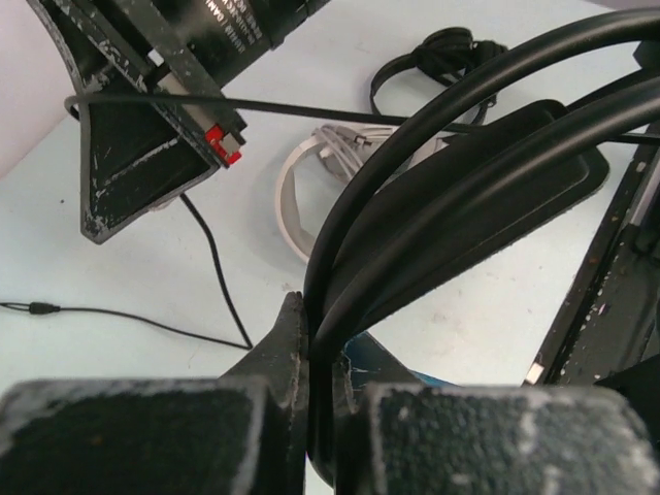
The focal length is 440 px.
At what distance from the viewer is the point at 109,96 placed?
0.614 ft

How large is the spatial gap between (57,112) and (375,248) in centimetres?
70.4

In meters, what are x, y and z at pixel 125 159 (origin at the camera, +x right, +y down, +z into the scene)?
(-0.098, -0.042, 0.211)

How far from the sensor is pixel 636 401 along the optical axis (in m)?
0.178

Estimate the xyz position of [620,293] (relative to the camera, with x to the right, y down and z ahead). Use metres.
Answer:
(0.314, 0.050, 0.476)

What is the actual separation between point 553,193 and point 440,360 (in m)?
0.418

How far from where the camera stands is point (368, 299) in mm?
87

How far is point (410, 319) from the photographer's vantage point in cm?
48.7

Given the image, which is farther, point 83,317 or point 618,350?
point 83,317

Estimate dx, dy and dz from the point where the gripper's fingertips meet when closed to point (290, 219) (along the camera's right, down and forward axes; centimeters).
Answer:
(-4.1, -4.9, 33.9)

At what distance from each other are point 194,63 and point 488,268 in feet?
1.351

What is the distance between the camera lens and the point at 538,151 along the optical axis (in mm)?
71

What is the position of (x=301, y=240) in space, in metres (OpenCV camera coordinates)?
(-0.031, -0.007, 0.486)

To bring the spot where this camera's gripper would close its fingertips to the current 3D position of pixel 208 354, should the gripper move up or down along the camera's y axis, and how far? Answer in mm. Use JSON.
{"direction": "down", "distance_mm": 100}

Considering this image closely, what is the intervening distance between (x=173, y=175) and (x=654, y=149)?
589 mm

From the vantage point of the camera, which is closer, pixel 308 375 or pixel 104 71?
pixel 308 375

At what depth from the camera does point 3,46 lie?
541 mm

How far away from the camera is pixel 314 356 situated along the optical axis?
0.092 meters

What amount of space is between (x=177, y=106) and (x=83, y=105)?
42 mm

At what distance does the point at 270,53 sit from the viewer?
0.663m

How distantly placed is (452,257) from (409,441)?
57 millimetres

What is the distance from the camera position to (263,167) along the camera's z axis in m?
0.583

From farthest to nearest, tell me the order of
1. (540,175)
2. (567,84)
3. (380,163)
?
1. (567,84)
2. (380,163)
3. (540,175)

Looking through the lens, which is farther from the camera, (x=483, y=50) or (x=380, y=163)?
(x=483, y=50)

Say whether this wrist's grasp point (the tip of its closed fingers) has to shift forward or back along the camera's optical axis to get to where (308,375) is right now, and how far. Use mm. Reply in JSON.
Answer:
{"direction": "back", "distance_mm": 63}

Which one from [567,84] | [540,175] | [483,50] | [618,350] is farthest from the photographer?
[567,84]

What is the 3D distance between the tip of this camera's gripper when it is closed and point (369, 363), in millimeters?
64
